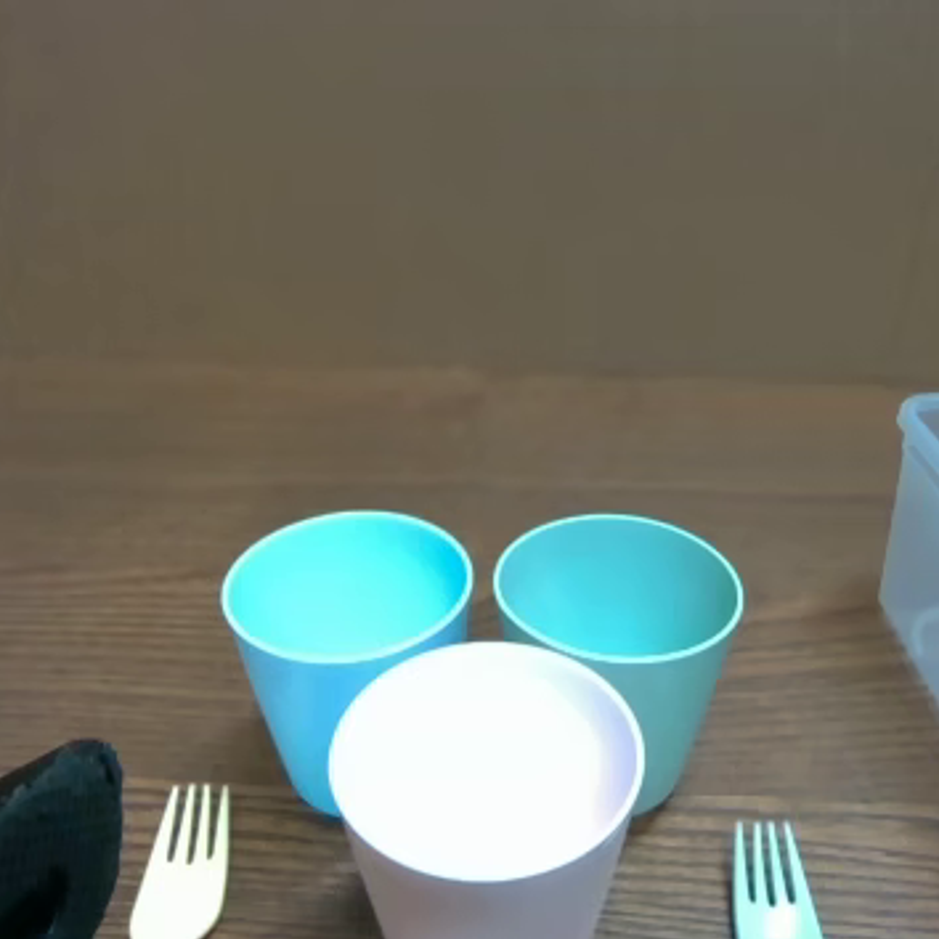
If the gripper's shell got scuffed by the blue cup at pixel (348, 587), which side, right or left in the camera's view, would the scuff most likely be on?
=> Left
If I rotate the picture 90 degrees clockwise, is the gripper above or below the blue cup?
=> Below
